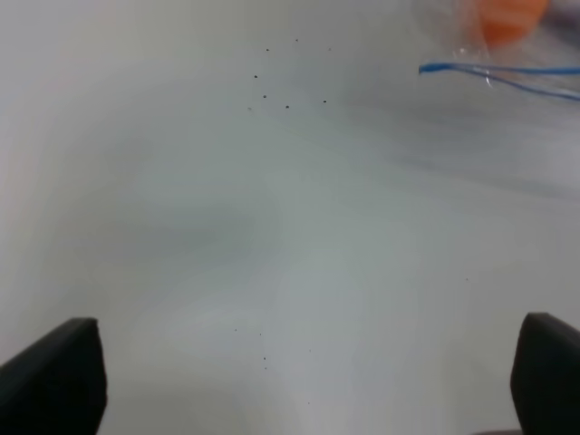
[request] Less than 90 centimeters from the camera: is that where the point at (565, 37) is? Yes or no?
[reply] Yes.
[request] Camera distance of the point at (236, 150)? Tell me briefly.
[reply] Roughly 45 centimeters.
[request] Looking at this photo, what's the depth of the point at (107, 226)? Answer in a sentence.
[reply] I'd say 41 centimeters.
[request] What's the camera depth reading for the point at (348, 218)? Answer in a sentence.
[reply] It's 41 centimeters away.
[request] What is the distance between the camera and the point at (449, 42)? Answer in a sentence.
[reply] It's roughly 54 centimeters from the lens.
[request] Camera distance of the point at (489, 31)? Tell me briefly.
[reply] Close to 55 centimeters.
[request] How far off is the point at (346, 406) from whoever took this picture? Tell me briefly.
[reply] Roughly 33 centimeters.
